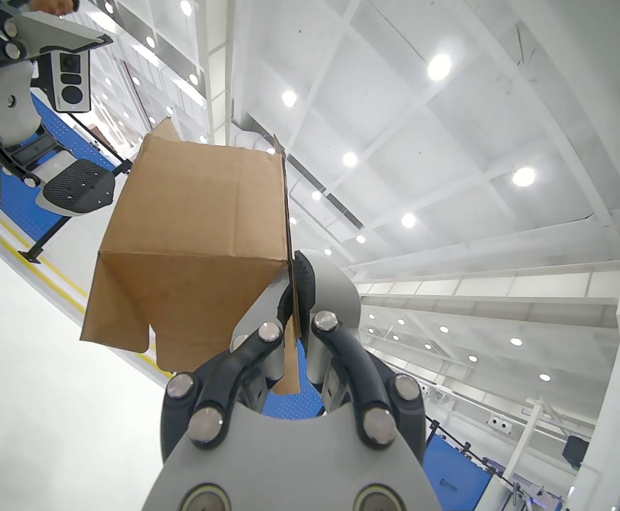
With the point at (100, 309) set to zero depth, the point at (139, 490) sits at 20.1 centimetres.
The depth of the point at (74, 39) is 18.0 centimetres.
The distance from the camera to the carton near (203, 227) is 11.6 centimetres.
Between the point at (190, 226) and the point at (118, 429), the one that lies farther from the camera is the point at (118, 429).
The estimated depth of the point at (316, 342) from the camera is 8.0 centimetres.
